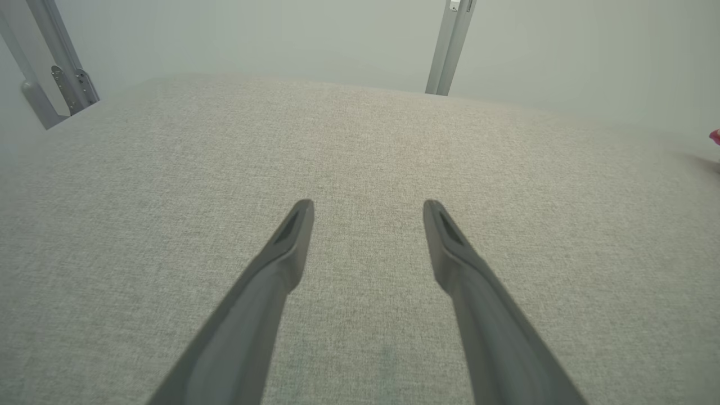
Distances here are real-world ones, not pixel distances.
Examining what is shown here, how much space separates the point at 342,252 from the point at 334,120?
0.573 feet

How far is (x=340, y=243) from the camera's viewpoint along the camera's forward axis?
19.1 cm

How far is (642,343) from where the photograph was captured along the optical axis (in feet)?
0.527

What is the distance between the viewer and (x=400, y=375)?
0.465 ft

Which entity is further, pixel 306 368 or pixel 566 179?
pixel 566 179

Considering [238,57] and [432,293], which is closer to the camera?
[432,293]

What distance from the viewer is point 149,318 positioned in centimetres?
14.7

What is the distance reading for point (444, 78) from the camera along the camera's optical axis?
29.00 inches

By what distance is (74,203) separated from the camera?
0.191 meters

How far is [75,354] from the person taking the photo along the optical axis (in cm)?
13.1

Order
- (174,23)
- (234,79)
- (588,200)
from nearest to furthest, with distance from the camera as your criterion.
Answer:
(588,200) → (234,79) → (174,23)

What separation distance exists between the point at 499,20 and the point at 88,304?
0.843 metres

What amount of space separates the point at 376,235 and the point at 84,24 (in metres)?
0.940

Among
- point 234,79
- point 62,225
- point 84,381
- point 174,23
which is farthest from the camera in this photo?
point 174,23

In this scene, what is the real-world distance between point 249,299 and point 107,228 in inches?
7.10

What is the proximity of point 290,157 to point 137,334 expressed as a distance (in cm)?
16.5

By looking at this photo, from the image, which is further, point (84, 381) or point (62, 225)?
point (62, 225)

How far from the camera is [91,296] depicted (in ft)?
0.491

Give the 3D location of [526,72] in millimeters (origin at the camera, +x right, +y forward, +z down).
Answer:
(452, 735, -328)

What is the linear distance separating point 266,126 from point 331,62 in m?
0.488

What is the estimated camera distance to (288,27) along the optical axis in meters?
0.639

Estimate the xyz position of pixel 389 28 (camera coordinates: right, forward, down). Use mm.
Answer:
(72, 648, -390)

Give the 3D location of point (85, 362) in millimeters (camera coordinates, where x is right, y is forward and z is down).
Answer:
(-138, 130, 85)
